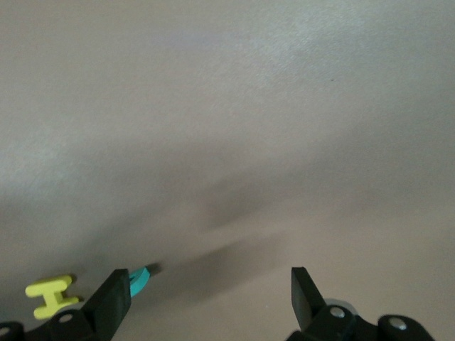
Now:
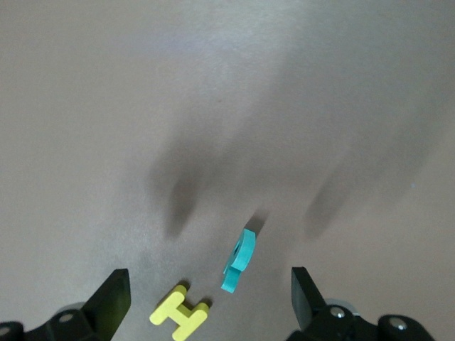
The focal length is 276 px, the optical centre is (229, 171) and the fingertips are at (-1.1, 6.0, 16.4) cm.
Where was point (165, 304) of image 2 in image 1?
[46, 285]
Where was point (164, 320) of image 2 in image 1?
[37, 296]
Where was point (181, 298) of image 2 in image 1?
[63, 287]
